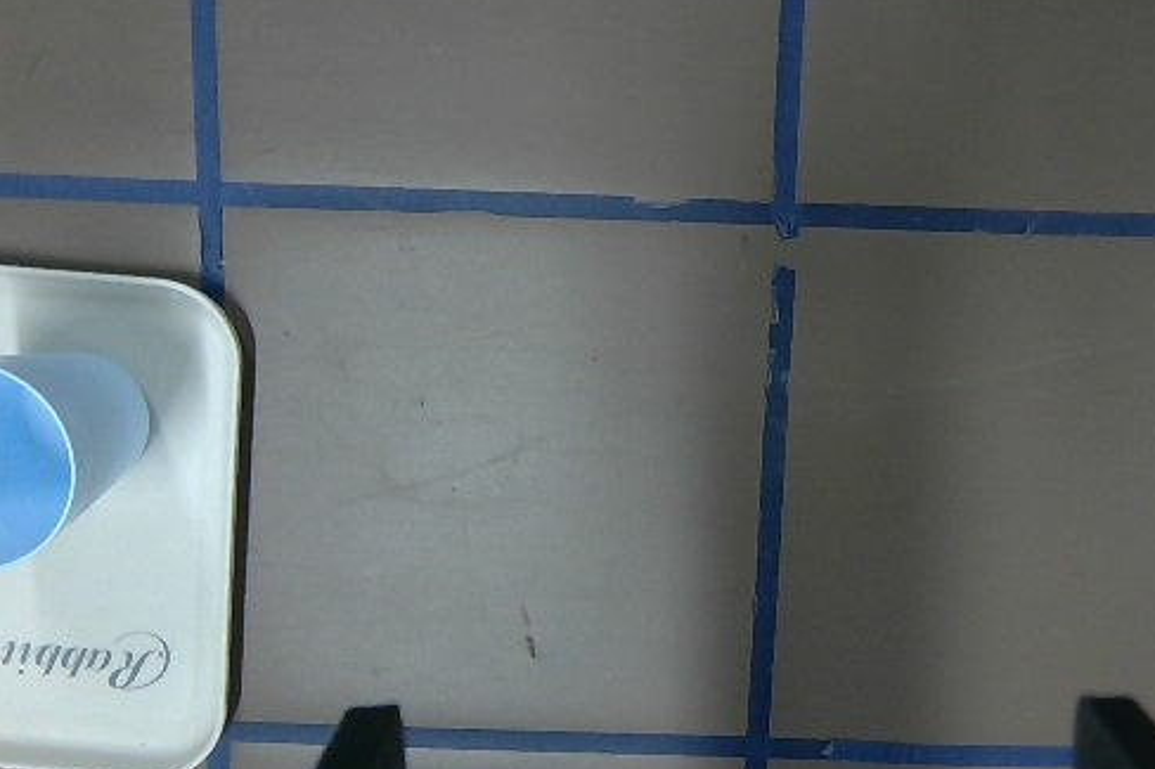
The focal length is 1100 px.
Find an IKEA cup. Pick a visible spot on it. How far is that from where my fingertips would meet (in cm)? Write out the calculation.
Where the fingertips would meet: pixel (733, 724), depth ≈ 16.0 cm
IKEA cup: pixel (3, 446), depth ≈ 44.8 cm
Ahead = object depth - fingertip depth = 44.8 - 16.0 = 28.8 cm
Right of the fingertips ≈ -27.6 cm
Down from the fingertips ≈ -1.0 cm
Distance = √(ahead² + right² + down²) = √(28.8² + (-27.6)² + (-1.0)²) = 39.9 cm
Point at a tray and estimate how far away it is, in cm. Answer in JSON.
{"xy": [76, 658], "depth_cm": 48.4}
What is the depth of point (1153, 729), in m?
0.133
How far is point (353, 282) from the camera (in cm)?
46.2
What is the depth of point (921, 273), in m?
0.462
